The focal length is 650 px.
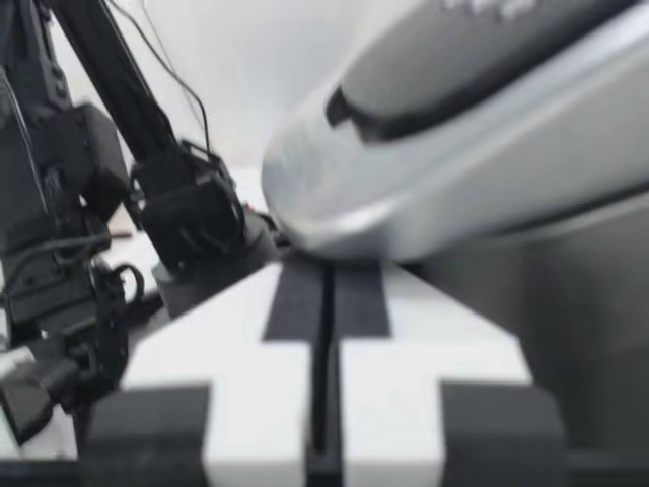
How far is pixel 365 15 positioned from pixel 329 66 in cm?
7.9

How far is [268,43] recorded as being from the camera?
0.821 m

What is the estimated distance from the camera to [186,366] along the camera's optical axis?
6.8 cm

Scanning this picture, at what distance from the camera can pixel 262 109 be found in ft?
2.901

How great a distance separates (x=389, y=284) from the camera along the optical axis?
9.2 cm

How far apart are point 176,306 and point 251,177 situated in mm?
386

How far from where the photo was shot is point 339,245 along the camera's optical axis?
105 mm

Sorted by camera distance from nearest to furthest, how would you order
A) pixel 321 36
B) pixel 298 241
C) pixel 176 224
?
1. pixel 298 241
2. pixel 176 224
3. pixel 321 36

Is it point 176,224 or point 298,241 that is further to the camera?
point 176,224

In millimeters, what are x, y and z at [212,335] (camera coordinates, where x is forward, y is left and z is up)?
(75, 13, -10)

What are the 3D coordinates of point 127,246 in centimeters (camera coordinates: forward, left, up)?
(90.5, 27.2, 0.9)

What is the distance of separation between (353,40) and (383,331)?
2.521 ft

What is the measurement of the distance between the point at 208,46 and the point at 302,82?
0.438 feet

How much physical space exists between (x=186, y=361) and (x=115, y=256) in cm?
86.8

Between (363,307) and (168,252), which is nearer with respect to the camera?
(363,307)

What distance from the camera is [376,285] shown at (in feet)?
0.299

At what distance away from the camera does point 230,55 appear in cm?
84.6

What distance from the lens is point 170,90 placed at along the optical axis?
0.888 metres

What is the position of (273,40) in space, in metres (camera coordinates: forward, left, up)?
(0.817, 0.061, 0.269)

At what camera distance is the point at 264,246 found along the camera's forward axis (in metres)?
0.622

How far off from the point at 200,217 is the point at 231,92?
0.369m

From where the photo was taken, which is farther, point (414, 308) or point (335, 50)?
point (335, 50)

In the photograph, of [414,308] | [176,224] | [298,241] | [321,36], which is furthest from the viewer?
[321,36]
